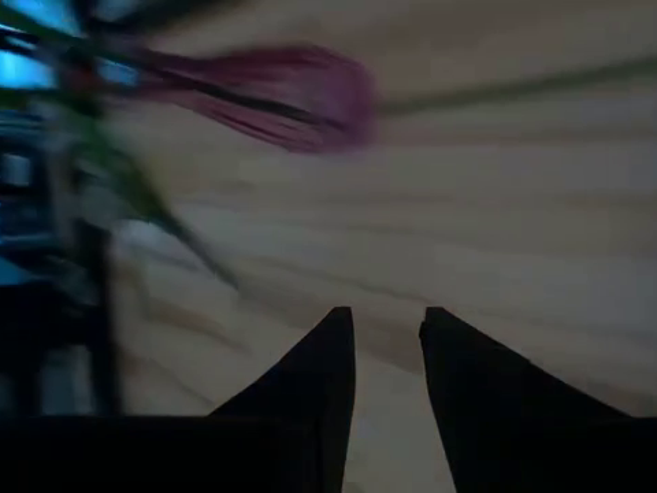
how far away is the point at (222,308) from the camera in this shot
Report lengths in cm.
That's 45.0 cm.
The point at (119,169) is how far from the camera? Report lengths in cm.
About 55.8 cm from the camera.
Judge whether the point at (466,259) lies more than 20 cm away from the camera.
yes
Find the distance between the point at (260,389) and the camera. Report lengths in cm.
That's 6.5 cm.
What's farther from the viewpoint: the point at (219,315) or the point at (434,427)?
The point at (219,315) is further.
